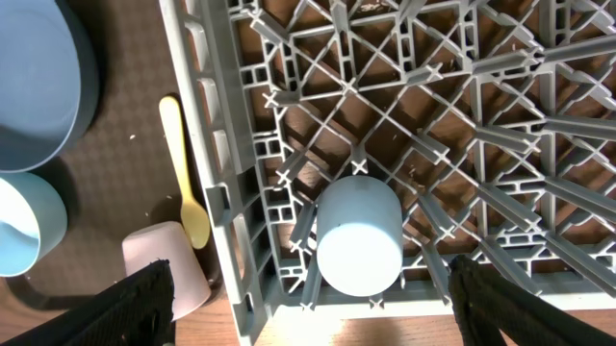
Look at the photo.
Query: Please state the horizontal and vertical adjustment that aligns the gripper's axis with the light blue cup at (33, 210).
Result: 28 cm left / 10 cm down
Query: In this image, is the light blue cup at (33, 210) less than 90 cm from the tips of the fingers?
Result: yes
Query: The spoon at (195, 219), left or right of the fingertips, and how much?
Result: 12 cm left
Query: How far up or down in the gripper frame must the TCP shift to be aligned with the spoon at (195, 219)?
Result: 11 cm down
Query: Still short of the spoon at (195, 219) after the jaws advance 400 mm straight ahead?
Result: no
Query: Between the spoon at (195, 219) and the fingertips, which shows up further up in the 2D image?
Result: the spoon at (195, 219)
